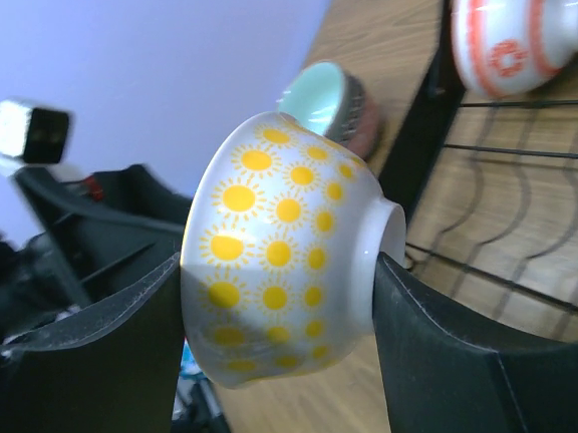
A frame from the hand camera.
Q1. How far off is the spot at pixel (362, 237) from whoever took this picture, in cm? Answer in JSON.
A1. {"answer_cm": 13}

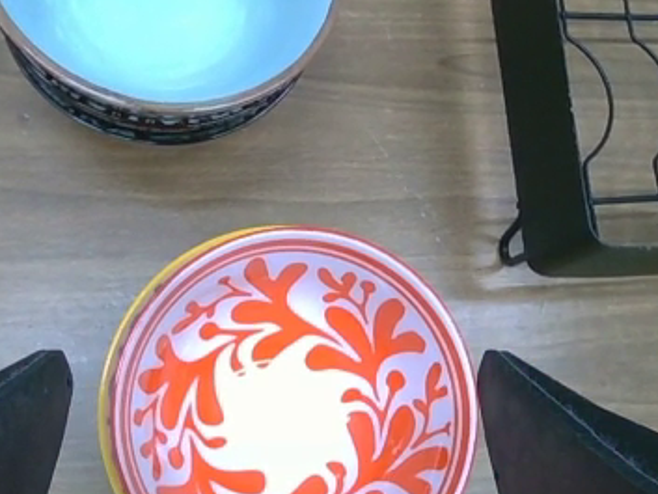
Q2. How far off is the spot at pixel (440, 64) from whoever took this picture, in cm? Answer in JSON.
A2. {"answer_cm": 35}

